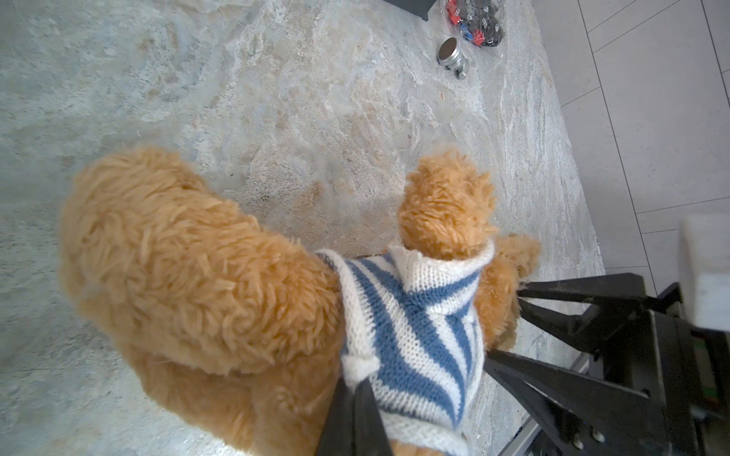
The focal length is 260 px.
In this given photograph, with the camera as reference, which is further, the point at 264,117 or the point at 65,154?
the point at 264,117

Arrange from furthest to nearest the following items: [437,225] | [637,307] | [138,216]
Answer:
[637,307]
[437,225]
[138,216]

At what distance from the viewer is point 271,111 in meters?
0.217

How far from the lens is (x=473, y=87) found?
363 mm

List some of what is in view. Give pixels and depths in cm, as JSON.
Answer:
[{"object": "sweater", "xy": [411, 328], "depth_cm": 10.0}]

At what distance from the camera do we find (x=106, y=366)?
0.150 metres

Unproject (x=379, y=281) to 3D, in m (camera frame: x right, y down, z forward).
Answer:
(0.011, 0.015, 0.107)

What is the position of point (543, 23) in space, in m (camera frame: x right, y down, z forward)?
(0.397, -0.425, 0.528)

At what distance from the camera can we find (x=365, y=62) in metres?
0.273

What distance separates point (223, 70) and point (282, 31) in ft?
0.230

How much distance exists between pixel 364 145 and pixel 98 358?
25.0cm

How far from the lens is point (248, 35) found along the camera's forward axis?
216 millimetres

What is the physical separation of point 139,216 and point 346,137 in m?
0.197

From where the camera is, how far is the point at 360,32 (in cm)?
27.5

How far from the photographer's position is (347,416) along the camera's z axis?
0.072 meters

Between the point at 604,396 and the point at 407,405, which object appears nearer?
the point at 407,405

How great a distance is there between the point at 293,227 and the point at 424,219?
12.7 centimetres

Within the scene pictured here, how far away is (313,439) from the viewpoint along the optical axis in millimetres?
85
